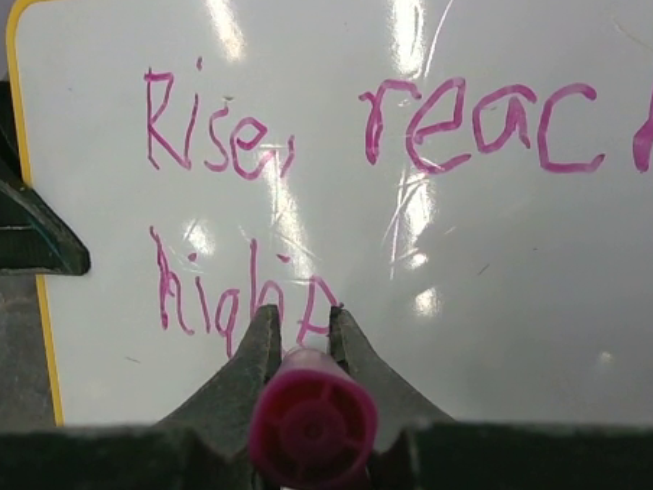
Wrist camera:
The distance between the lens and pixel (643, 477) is 37 millimeters.
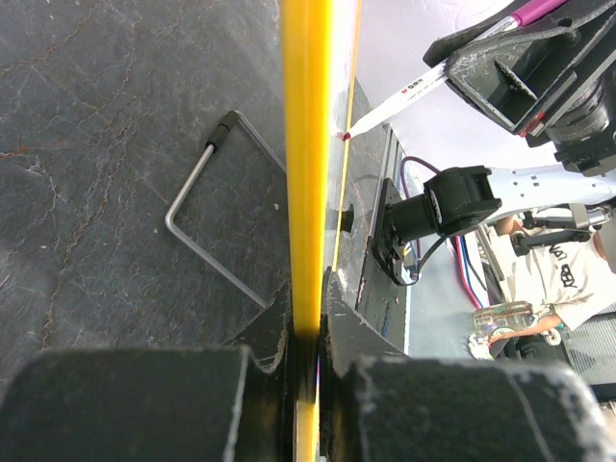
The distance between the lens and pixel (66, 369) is 32 millimeters.
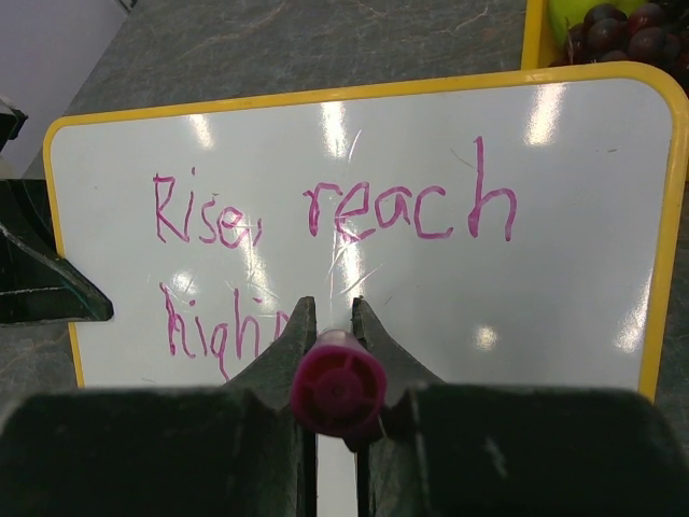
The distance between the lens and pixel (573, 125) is 160 millimeters.
